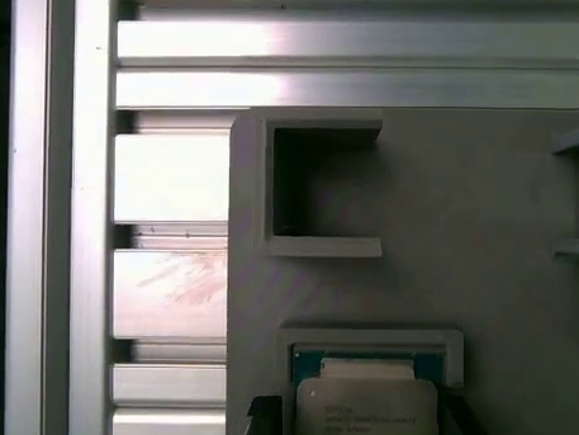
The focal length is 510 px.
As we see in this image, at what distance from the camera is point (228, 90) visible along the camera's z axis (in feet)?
0.58

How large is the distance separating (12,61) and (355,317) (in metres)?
0.15

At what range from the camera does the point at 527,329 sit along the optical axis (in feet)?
0.53

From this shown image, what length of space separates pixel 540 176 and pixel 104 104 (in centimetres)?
15.1

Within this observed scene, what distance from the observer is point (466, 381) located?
162 millimetres

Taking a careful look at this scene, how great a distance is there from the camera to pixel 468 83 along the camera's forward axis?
170 millimetres

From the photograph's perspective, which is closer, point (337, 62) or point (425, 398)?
point (425, 398)

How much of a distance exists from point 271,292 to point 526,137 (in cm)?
9.9

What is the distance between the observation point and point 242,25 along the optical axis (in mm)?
178

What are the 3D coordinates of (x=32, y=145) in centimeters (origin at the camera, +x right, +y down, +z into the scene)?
(-8.9, -2.5, 18.1)

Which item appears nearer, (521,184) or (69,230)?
(521,184)

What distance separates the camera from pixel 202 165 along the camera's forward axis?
17.7 cm

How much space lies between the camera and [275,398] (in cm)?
14.7

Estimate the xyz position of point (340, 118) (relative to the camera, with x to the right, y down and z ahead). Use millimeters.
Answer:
(14, -26, 132)

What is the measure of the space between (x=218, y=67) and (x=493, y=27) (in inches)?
3.84

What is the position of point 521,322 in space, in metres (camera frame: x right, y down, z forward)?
(0.077, 0.035, 0.161)

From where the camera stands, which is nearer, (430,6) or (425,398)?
(425,398)

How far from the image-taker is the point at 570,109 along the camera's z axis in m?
0.17

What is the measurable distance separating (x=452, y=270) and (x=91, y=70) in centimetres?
14.2

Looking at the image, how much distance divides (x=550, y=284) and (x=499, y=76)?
73mm

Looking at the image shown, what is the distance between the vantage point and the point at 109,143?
181 mm
